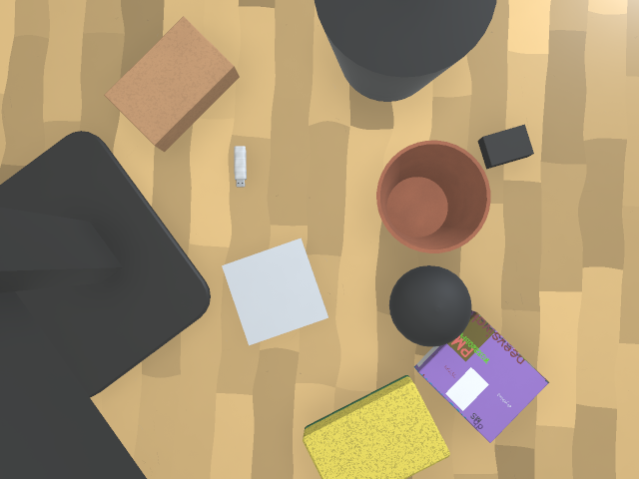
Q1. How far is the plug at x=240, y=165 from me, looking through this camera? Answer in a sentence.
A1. The camera is 491 millimetres from the plug at x=240, y=165.

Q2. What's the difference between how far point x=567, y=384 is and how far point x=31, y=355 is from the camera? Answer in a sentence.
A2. Point x=567, y=384 is farther by 155 millimetres.

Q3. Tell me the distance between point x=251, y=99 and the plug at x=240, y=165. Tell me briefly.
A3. Best guess: 68 millimetres.

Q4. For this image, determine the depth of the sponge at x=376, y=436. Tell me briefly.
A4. 452 millimetres, roughly.

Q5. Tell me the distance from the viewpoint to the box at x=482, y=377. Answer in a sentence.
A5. I'd say 458 millimetres.

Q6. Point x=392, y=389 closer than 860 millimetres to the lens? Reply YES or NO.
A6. YES.

